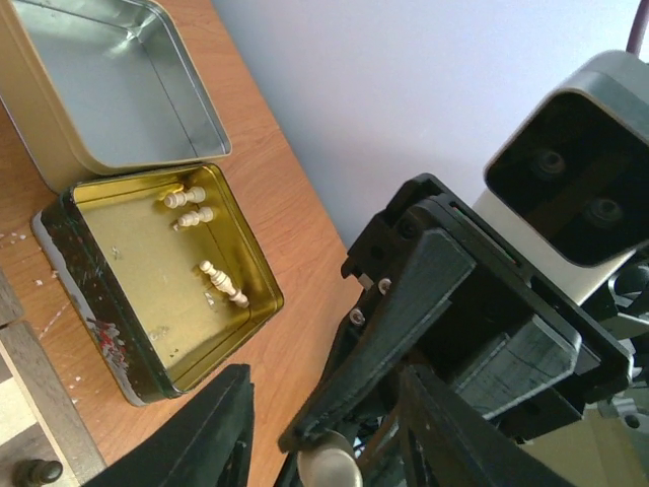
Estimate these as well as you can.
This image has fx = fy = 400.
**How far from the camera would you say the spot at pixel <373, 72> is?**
approximately 67.1 centimeters

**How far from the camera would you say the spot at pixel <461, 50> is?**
approximately 62.1 centimeters

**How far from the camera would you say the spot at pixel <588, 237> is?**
approximately 11.4 centimeters

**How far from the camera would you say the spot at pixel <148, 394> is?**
approximately 29.0 centimeters

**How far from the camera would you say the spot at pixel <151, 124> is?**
approximately 42.7 centimeters

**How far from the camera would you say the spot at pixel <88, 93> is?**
approximately 37.3 centimeters

